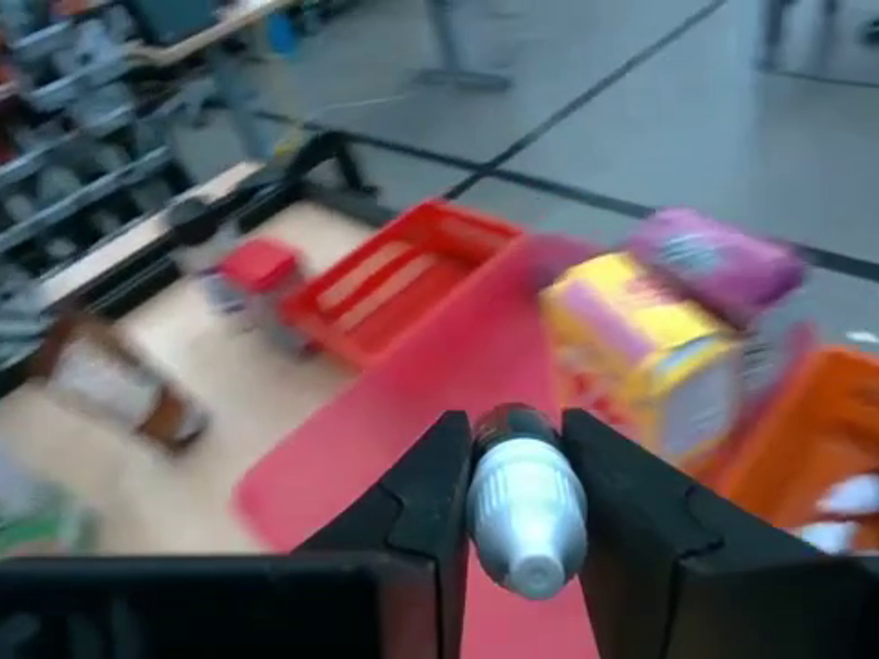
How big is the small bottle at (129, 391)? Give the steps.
Physical size ≈ 12.0 cm
Edge pixels: (47, 336), (199, 438)
Size in the image = √((199 − 47)² + (438 − 336)²) = 183 px
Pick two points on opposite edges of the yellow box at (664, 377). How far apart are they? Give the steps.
Physical size ≈ 9.7 cm
Edge pixels: (544, 291), (731, 426)
Size in the image = √((731 − 544)² + (426 − 291)²) = 231 px
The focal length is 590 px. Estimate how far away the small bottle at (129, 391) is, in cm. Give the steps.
Depth = focal length × physical size ÷ size in the image = 590 × 12.0 ÷ 183 = 38.7 cm
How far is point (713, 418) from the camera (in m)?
0.241
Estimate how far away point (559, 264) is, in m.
0.395
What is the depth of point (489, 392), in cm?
39.1
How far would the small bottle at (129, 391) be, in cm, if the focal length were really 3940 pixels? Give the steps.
Depth = focal length × physical size ÷ size in the image = 3940 × 12.0 ÷ 183 = 258.4 cm
